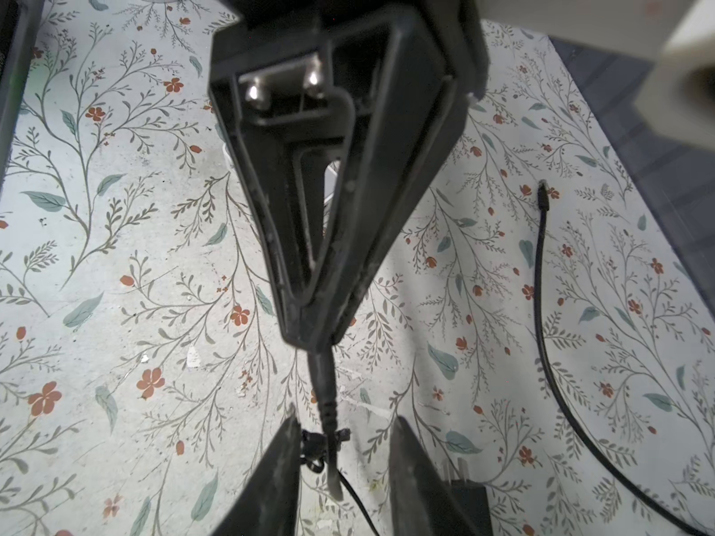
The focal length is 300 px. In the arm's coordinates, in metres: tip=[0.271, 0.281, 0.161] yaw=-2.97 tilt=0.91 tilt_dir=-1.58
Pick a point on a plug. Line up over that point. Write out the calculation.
Plug: at (325, 385)
Going straight down, the gripper lands at: (338, 432)
Offset right in the image ≈ -0.006 m
Offset up in the image ≈ 0.013 m
Image right, in the arm's axes = (cos(yaw), sin(yaw)) = (cos(-2.97), sin(-2.97)) = (-0.985, -0.171)
Image up, in the arm's axes = (-sin(yaw), cos(yaw)) = (0.171, -0.985)
Move = offset right × image right + offset up × image up = -0.006 × (-0.985, -0.171) + 0.013 × (0.171, -0.985) = (0.008, -0.012) m
Target = tip + move = (0.271, 0.281) + (0.008, -0.012) = (0.279, 0.269) m
Distance to move = √(0.008² + (-0.012)²) = 0.014 m
Lined up to begin with (within 0.02 m)? 0.014 < 0.02, so yes
